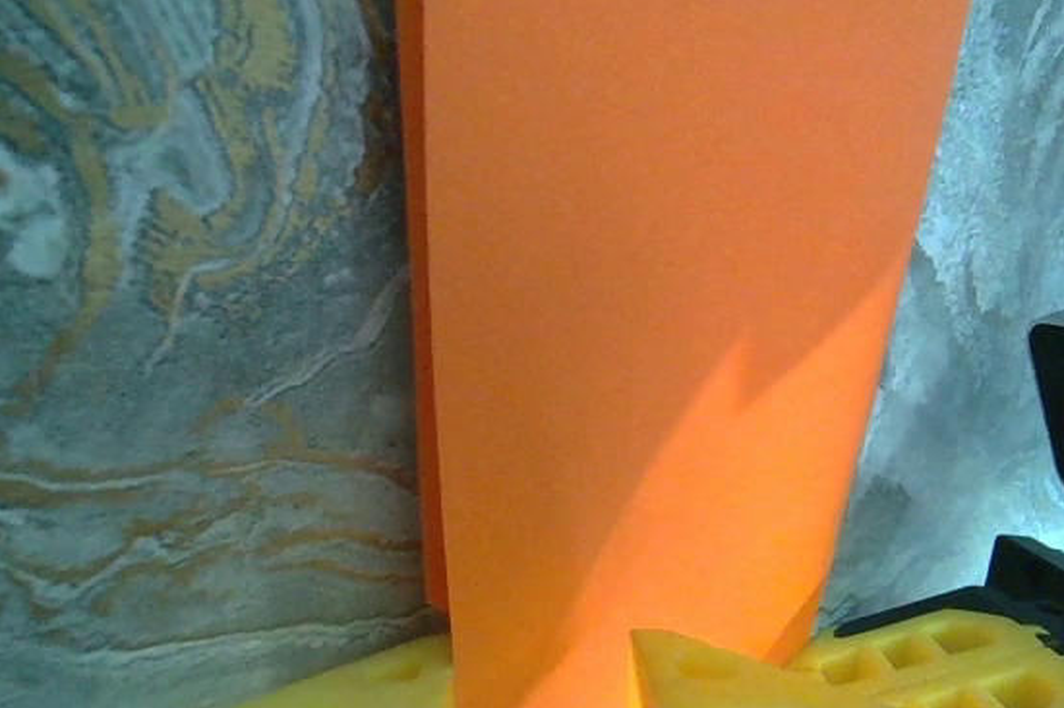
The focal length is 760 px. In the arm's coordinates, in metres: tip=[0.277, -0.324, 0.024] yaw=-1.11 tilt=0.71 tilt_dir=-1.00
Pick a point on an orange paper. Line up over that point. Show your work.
Orange paper: pixel (672, 124)
Going straight down, the gripper lands at: (511, 644)
Error right in the picture ≈ 0.024 m
Error up in the picture ≈ 0.063 m
Picture right, in the arm's axes = (cos(yaw), sin(yaw)) = (cos(-1.11), sin(-1.11)) = (0.445, -0.896)
Picture up, in the arm's axes = (-sin(yaw), cos(yaw)) = (0.896, 0.445)
Move = error right × picture right + error up × picture up = 0.024 × (0.445, -0.896) + 0.063 × (0.896, 0.445) = (0.067, 0.007) m
New position = tip + move = (0.277, -0.324) + (0.067, 0.007) = (0.344, -0.317) m
Distance to move = √(0.067² + 0.007²) = 0.067 m
Lined up before the move (within 0.02 m)? 0.067 ≥ 0.02, so no
